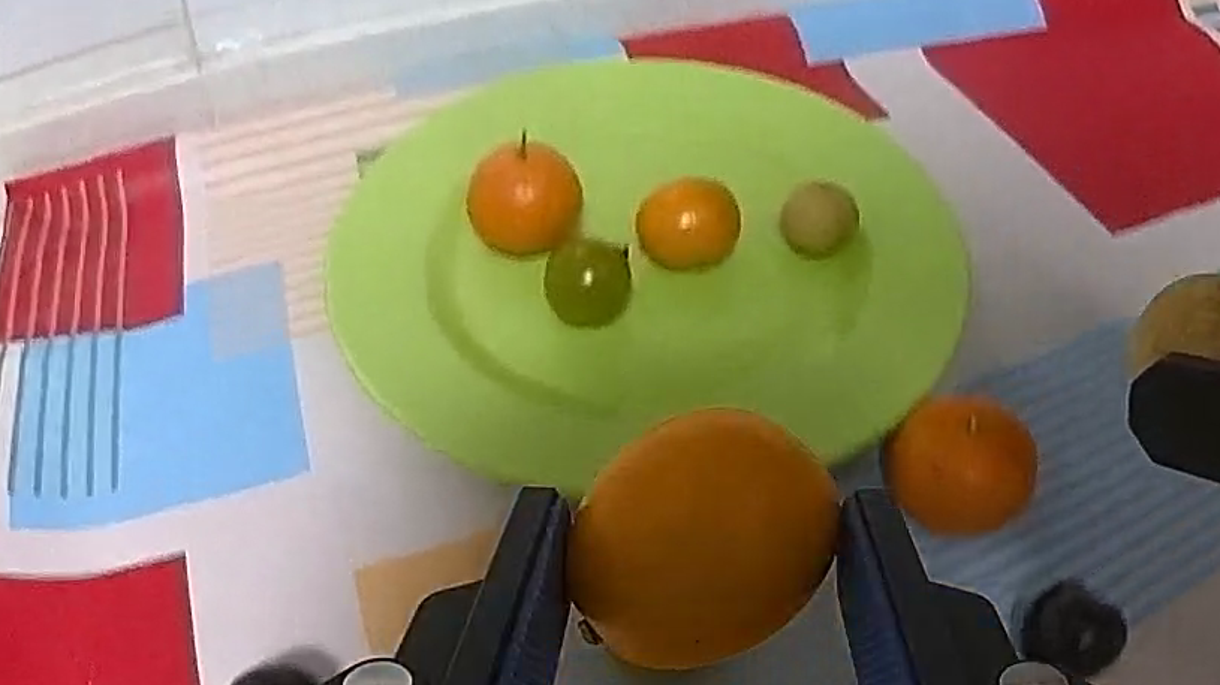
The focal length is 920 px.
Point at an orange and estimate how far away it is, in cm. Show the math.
Position in the image: (701, 536)
Opposite edges: (602, 638), (797, 443)
Size in the image = sqrt((797 - 602)^2 + (638 - 443)^2) = 276 px
Physical size ≈ 3.4 cm
Depth = focal length * physical size / size in the image = 920 * 3.4 / 276 = 11.3 cm
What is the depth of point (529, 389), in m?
0.271
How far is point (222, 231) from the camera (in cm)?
32.4
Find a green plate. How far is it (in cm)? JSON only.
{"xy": [443, 326], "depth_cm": 28.4}
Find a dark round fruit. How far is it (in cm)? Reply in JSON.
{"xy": [1075, 631], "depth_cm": 20.3}
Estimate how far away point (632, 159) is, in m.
0.360
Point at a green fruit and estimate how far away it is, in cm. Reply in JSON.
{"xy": [584, 272], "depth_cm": 28.4}
